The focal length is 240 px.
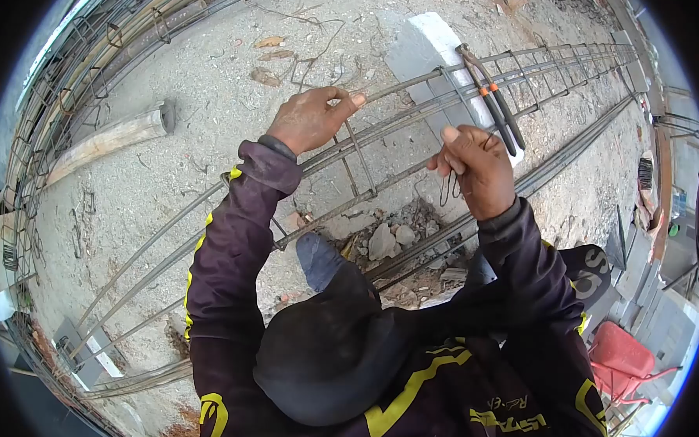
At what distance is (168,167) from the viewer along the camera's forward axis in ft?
1.473

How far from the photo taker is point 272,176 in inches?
8.99

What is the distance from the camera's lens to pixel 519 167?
610 mm

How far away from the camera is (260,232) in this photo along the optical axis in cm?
25.7

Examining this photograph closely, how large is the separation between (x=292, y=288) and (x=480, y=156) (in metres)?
0.523

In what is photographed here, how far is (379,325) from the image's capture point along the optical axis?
0.643ft

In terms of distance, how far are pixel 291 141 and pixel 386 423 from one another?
28.6 centimetres

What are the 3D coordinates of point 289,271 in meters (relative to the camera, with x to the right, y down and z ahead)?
(-0.147, 0.130, 0.565)

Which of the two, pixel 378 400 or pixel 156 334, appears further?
pixel 156 334

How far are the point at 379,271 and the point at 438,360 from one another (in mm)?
378

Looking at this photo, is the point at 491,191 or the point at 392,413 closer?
the point at 392,413

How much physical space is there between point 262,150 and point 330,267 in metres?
0.382

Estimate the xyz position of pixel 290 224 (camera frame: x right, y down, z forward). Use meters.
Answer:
(-0.136, 0.014, 0.542)

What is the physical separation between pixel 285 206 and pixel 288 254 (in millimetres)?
116

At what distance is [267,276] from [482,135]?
0.537m

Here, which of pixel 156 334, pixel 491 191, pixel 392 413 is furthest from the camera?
pixel 156 334

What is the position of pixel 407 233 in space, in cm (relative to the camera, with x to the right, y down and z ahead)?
(15.8, 4.1, 64.4)

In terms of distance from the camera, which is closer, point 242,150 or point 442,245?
point 242,150

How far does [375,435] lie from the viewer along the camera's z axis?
0.139 meters

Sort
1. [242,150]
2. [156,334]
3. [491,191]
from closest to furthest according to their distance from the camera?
[491,191], [242,150], [156,334]

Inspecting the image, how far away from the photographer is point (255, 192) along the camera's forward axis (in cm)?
23.2

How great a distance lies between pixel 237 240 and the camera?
0.237m

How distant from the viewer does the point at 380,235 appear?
63.9cm
